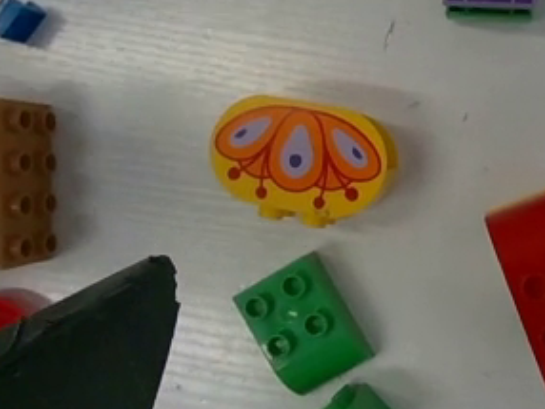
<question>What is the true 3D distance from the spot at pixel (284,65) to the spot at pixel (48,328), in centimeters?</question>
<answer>19.8 cm</answer>
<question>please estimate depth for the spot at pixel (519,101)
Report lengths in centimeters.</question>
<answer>26.9 cm</answer>
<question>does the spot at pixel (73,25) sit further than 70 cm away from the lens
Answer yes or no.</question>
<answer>No</answer>
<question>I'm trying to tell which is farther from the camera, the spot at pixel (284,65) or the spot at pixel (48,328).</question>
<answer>The spot at pixel (284,65)</answer>
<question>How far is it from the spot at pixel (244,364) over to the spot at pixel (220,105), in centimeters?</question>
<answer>10.3 cm</answer>
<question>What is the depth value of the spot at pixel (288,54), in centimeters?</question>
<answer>29.4 cm</answer>
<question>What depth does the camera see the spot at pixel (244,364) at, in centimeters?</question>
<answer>30.5 cm</answer>
